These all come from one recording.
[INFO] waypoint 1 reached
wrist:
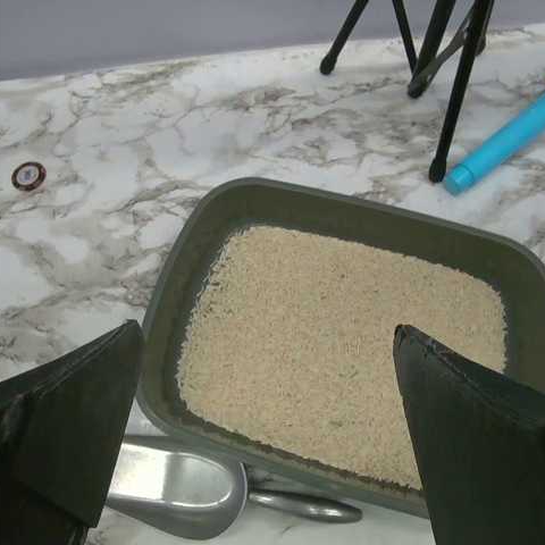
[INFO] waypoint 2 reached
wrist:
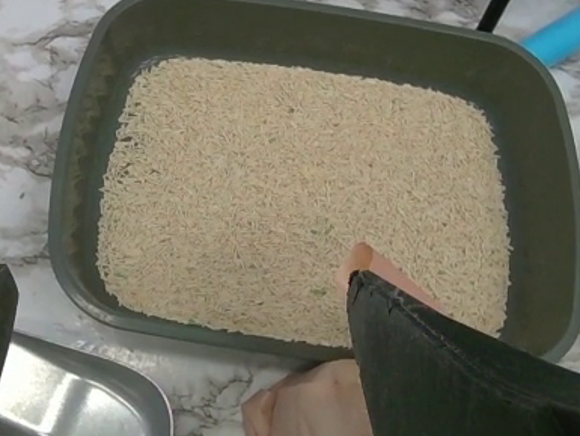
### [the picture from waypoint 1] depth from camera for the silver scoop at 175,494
about 40.3cm

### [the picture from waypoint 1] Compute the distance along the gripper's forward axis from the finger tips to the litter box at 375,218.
about 24.7cm

